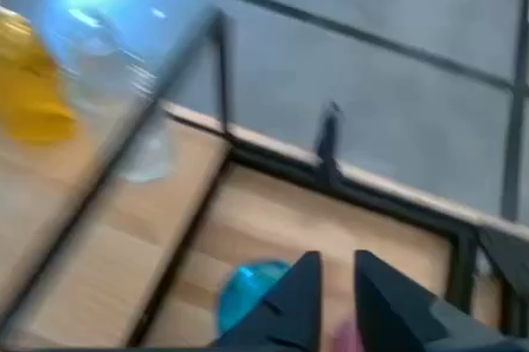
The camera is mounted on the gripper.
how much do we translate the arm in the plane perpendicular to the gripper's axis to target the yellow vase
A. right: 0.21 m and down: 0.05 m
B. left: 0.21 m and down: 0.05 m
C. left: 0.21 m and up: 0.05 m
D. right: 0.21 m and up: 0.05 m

C

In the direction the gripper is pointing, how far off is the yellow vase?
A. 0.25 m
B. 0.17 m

B

